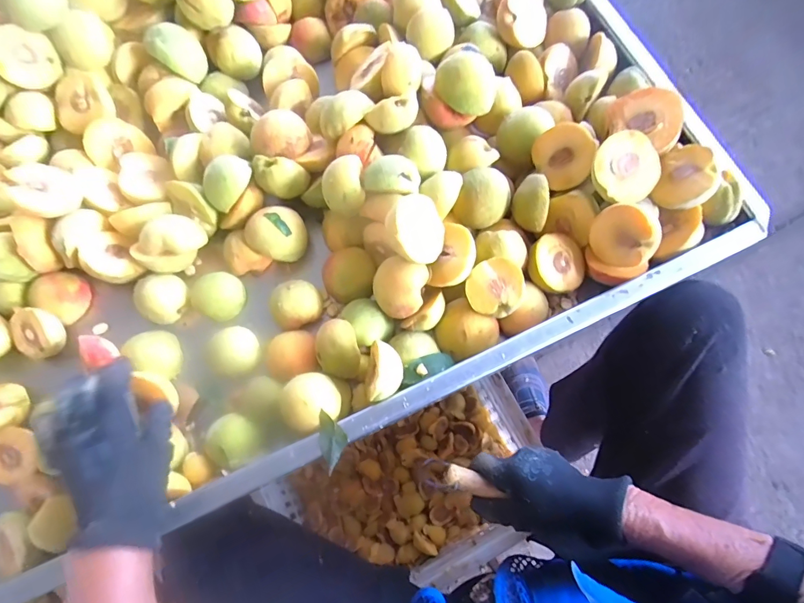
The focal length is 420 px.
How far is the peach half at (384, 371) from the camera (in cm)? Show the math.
Endpoints: (384, 341), (374, 403)
True size: about 6.0 cm
Apparent size = sqrt((384 - 374)^2 + (403 - 341)^2) = 63 px
Distance = focal length * true size / apparent size = 420 * 6.0 / 63 = 40.0 cm
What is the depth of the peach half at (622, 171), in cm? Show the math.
Endpoints: (626, 129), (626, 204)
True size: about 7.4 cm
Apparent size = 204 - 129 = 75 px
Distance = focal length * true size / apparent size = 420 * 7.4 / 75 = 41.4 cm
